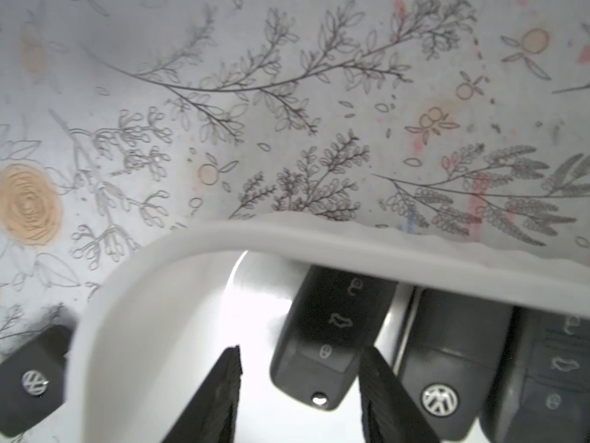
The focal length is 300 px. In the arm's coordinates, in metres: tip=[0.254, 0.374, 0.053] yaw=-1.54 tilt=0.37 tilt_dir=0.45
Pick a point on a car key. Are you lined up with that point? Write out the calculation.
Car key: at (459, 331)
Spot straight below the gripper: (309, 326)
Offset right in the picture ≈ 0.055 m
Offset up in the picture ≈ 0.002 m
Picture right, in the arm's axes = (cos(yaw), sin(yaw)) = (cos(-1.54), sin(-1.54)) = (0.031, -1.000)
Picture up, in the arm's axes = (-sin(yaw), cos(yaw)) = (1.000, 0.031)
Move = offset right * picture right + offset up * picture up = 0.055 * (0.031, -1.000) + 0.002 * (1.000, 0.031) = (0.004, -0.055) m
Target = tip + move = (0.254, 0.374) + (0.004, -0.055) = (0.258, 0.319) m
Length of the move = sqrt(0.004^2 + (-0.055)^2) = 0.055 m
Lined up (within 0.02 m)? 0.055 >= 0.02, so no
